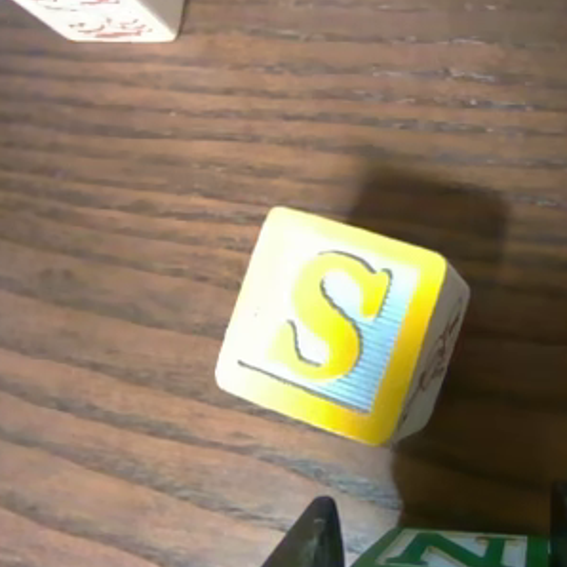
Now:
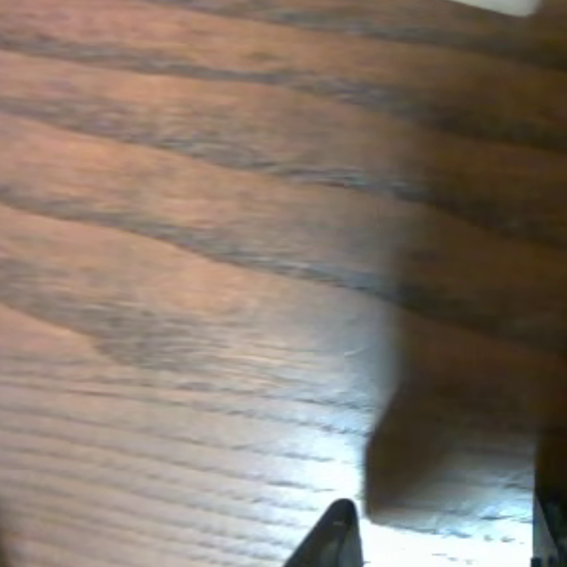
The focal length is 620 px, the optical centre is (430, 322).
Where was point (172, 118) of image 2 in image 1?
[170, 472]
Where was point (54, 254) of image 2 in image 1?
[60, 562]
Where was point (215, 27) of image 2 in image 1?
[211, 413]
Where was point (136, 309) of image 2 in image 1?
out of view
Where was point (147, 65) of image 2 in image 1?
[159, 432]
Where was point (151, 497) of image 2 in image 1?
out of view
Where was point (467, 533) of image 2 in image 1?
out of view
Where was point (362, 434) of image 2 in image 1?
out of view
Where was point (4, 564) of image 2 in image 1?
out of view
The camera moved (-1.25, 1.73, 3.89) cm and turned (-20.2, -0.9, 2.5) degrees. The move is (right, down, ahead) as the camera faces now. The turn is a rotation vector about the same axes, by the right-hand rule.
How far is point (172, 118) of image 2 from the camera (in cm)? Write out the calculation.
Match in image 1: (170, 472)
Lens distortion: small
Without the rotation = (170, 472) rotated by (20.2, 0.9, -2.5) degrees = (189, 261)
Parallax in y = 261 - 118 = 143 px
Pixels from centre = 261 - 322 = -61 px
Depth = (focal length * move down - pixels from centre * move ahead) / parallax = (620 * 1.73 - (-61) * 3.89) / 143 = (1072.6 - (-237.29)) / 143 = 1309.89 / 143 = 9.2 cm
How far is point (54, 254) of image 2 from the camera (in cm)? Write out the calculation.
Match in image 1: (60, 562)
Lens distortion: small
Without the rotation = (60, 562) rotated by (20.2, 0.9, -2.5) degrees = (104, 346)
Parallax in y = 346 - 254 = 92 px
Pixels from centre = 346 - 322 = 24 px
Depth = (focal length * move down - pixels from centre * move ahead) / parallax = (620 * 1.73 - 24 * 3.89) / 92 = (1072.6 - 93.36) / 92 = 979.24 / 92 = 10.6 cm
